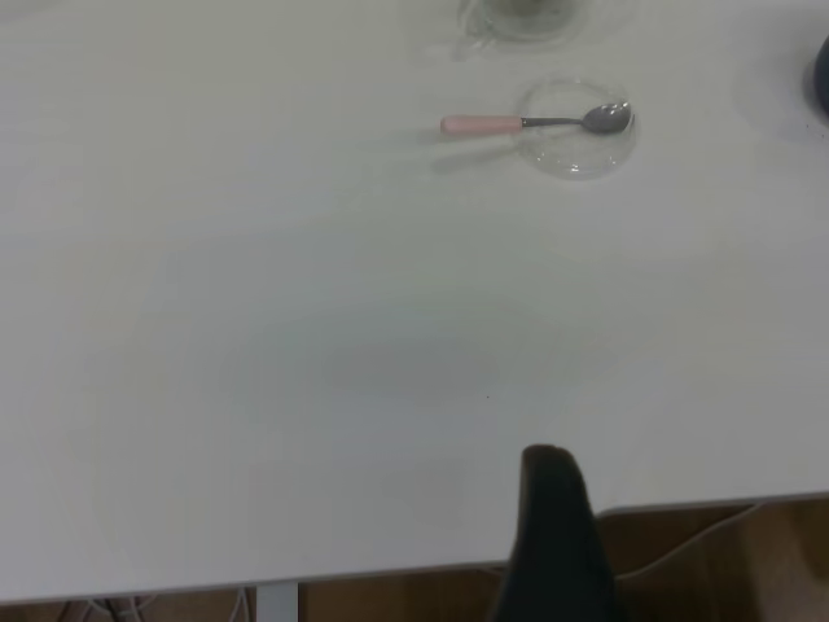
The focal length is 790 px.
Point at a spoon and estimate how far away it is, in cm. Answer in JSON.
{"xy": [612, 117], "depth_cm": 58.2}
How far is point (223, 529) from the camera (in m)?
0.461
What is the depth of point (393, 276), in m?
0.530
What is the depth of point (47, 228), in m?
0.549
